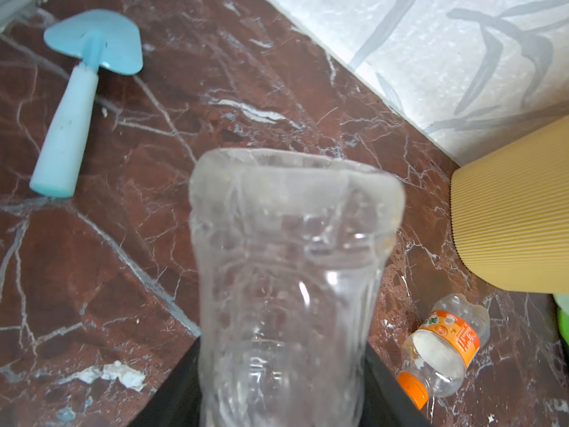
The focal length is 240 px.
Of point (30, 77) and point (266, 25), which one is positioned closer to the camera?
point (30, 77)

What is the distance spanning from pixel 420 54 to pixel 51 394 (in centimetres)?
58.3

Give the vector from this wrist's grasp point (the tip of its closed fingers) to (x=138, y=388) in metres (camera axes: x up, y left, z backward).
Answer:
(-0.077, 0.111, -0.091)

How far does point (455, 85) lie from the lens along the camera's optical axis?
0.425 metres

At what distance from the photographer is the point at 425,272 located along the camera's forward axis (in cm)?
37.0

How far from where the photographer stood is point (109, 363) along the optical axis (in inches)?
7.12

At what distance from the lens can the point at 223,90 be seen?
29.0cm

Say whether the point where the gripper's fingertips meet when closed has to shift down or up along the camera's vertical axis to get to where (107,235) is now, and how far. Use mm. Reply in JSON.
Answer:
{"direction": "up", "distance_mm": 33}

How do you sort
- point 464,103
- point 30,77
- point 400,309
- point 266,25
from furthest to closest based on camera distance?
point 464,103
point 266,25
point 400,309
point 30,77

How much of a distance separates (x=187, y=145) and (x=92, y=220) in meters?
0.108

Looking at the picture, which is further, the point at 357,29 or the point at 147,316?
the point at 357,29

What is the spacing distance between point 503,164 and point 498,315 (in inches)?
9.60

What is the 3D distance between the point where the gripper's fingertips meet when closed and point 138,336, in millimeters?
159

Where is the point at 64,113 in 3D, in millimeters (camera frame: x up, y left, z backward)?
(73, 173, -184)

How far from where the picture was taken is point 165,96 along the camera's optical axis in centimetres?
25.5

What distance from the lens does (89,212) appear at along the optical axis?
0.199 metres

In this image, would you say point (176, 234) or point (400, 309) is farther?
point (400, 309)

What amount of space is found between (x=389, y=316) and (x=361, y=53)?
0.406 metres

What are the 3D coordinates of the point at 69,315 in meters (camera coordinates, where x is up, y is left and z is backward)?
(-0.072, 0.163, -0.178)

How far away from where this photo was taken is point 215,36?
1.000 ft

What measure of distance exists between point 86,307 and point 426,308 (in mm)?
401

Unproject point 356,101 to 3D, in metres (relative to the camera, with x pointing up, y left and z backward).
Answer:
(0.173, -0.119, -0.400)

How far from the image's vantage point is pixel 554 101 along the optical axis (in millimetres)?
400

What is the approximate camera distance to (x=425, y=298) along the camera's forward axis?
0.356 metres

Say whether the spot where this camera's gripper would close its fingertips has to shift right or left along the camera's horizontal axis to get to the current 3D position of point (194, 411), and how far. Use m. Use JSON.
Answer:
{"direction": "left", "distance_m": 0.025}

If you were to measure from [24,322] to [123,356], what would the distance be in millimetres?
70

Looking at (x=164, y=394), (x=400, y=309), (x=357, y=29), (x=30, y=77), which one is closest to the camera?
(x=164, y=394)
